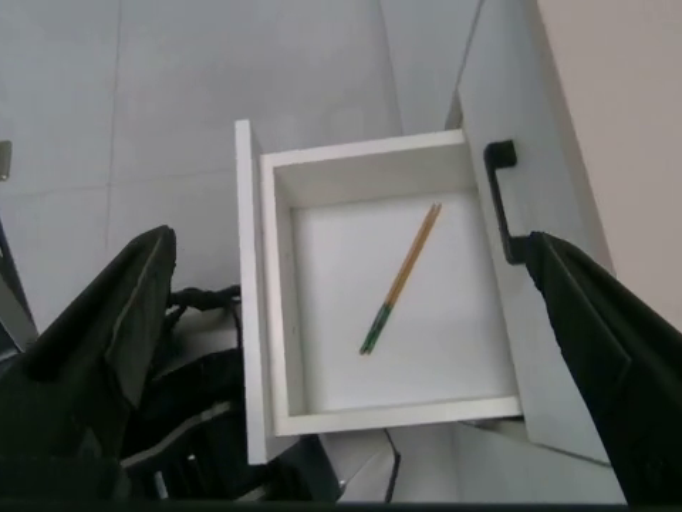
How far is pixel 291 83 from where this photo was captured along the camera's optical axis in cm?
114.1

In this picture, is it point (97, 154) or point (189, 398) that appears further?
point (97, 154)

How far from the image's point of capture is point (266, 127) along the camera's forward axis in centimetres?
111.9

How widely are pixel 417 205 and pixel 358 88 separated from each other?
22.38 inches

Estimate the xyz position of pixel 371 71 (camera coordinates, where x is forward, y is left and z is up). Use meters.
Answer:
(1.121, -0.073, 0.447)

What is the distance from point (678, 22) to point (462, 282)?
38.8 centimetres

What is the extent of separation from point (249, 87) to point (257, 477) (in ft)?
2.937

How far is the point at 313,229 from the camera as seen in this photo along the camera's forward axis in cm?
66.4

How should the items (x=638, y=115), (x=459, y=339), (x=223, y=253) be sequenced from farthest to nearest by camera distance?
(x=223, y=253) > (x=459, y=339) > (x=638, y=115)

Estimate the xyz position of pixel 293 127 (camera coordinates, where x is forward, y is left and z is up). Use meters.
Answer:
(1.105, 0.115, 0.310)

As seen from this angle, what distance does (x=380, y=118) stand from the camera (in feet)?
3.556

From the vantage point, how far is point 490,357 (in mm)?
589

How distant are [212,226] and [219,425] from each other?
469mm

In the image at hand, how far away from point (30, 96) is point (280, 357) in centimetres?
126.6

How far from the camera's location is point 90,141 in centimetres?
120.8

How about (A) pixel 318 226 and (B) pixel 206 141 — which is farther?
(B) pixel 206 141

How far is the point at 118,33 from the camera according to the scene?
1.292 metres

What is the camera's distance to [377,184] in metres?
0.620

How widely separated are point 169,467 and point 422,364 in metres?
0.464

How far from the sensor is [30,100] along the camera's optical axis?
1270mm

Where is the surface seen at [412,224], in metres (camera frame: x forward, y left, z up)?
(0.649, -0.099, 0.045)

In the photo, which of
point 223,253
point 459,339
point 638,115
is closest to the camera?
point 638,115

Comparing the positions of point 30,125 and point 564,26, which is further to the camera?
point 30,125
